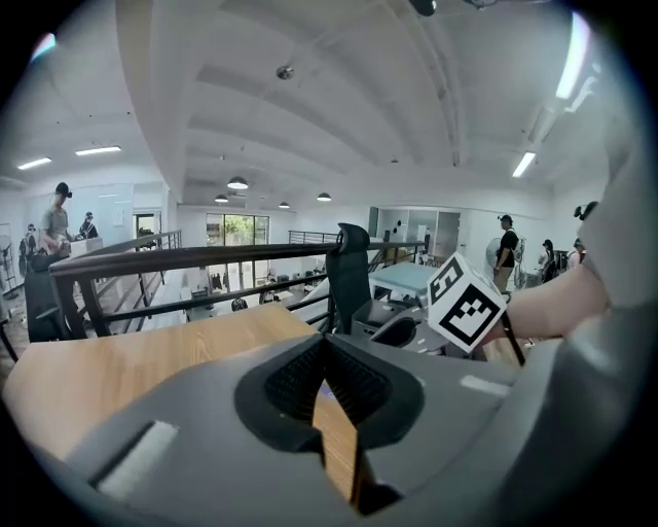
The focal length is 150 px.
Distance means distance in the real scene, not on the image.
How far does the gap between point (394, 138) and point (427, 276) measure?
387.2 cm

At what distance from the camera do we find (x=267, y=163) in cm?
476.4

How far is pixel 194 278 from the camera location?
5.723 metres

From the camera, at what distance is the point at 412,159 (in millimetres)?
3923

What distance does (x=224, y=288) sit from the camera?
6997mm

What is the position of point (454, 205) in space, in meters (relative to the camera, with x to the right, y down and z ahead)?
(4.032, -1.826, 3.961)

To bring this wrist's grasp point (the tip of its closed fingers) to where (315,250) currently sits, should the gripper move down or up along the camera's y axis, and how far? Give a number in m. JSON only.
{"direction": "up", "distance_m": 0.132}

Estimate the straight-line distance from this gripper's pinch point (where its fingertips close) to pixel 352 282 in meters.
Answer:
0.811

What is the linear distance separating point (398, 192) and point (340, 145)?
260.2 centimetres

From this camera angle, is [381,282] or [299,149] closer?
[381,282]

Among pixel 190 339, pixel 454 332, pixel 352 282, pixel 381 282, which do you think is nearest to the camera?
pixel 454 332

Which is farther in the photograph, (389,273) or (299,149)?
(299,149)

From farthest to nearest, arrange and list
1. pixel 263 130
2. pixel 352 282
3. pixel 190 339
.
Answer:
1. pixel 263 130
2. pixel 352 282
3. pixel 190 339

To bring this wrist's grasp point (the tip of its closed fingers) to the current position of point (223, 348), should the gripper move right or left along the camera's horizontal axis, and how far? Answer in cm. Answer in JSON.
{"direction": "left", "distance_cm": 32.9}

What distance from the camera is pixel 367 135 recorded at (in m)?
3.319

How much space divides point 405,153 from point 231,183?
490.9 cm

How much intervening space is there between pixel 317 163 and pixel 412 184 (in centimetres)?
341.4

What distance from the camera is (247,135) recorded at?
10.183ft

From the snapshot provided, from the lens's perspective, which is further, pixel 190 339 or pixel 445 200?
pixel 445 200

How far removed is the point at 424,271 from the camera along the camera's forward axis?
1.662 m

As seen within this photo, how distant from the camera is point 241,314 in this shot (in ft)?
1.941

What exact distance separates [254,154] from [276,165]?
100.7cm

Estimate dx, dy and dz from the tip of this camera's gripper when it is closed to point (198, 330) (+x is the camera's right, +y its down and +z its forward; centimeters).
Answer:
(-47.2, 19.2, 32.7)

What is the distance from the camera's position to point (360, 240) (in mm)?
931

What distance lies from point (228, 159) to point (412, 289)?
603.6 cm

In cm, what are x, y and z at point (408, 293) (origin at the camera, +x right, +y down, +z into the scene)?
(64.8, 25.0, 115.4)

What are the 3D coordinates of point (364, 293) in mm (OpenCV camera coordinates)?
(243, 207, 1005)
